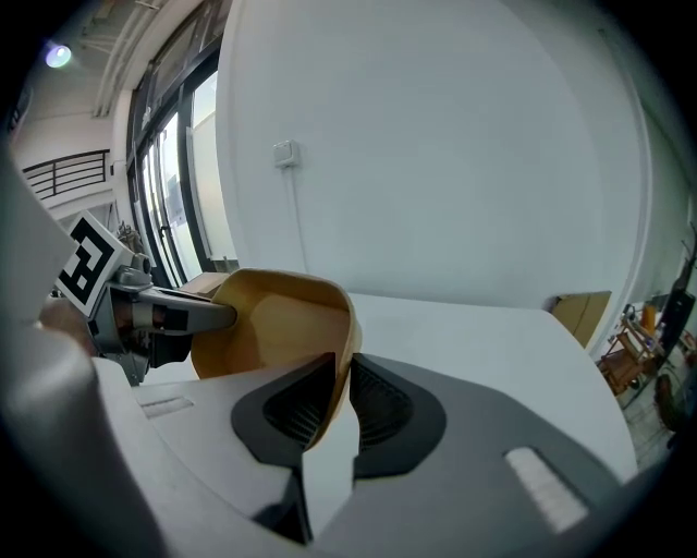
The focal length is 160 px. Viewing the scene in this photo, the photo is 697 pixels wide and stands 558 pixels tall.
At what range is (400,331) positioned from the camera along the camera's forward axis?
371mm

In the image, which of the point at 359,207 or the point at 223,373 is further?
the point at 359,207

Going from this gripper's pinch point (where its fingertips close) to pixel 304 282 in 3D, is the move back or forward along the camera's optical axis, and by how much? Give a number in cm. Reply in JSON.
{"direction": "forward", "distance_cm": 3.4}

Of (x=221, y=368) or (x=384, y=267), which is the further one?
(x=384, y=267)

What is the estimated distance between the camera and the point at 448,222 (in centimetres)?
44.0

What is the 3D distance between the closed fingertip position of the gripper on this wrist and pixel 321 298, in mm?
51

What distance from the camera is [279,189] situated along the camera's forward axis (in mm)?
535

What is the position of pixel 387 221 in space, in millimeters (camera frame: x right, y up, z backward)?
(122, 169, -491)

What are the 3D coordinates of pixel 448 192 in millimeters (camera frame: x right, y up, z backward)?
(292, 243, -407)

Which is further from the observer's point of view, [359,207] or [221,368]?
[359,207]

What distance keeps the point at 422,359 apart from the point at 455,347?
0.084 m

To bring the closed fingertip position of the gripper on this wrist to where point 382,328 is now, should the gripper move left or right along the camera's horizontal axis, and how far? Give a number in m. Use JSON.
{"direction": "right", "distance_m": 0.093}

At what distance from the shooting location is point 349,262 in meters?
0.579

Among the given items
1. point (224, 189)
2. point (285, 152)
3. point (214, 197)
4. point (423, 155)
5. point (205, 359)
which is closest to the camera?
point (205, 359)

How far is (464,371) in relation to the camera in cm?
24.8

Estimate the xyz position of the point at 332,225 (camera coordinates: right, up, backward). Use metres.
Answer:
(-0.051, 0.172, -0.542)

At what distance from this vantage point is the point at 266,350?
15.1cm

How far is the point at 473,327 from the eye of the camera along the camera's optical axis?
33.7 centimetres

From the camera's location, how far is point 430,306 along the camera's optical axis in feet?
1.429

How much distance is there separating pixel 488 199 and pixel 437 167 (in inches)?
7.23

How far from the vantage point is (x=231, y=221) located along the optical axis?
2.050 feet

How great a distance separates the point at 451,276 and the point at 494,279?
0.167 metres

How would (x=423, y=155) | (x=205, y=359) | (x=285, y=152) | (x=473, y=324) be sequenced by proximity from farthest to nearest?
(x=285, y=152)
(x=423, y=155)
(x=473, y=324)
(x=205, y=359)

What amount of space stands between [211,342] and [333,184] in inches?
20.14

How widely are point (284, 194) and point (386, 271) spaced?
454 millimetres

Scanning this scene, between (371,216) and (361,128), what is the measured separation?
10.84 inches

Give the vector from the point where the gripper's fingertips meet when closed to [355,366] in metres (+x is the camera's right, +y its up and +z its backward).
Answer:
(0.012, -0.001, 0.016)
